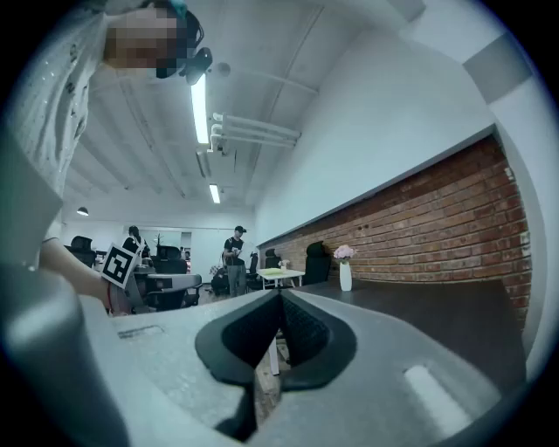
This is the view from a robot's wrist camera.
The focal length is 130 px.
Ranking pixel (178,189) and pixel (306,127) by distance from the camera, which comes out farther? Pixel (178,189).
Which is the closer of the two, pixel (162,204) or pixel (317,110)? Pixel (317,110).
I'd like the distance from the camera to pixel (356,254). 107 centimetres.
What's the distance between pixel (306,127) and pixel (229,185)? 272 centimetres.
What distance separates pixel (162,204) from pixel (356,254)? 570 centimetres.
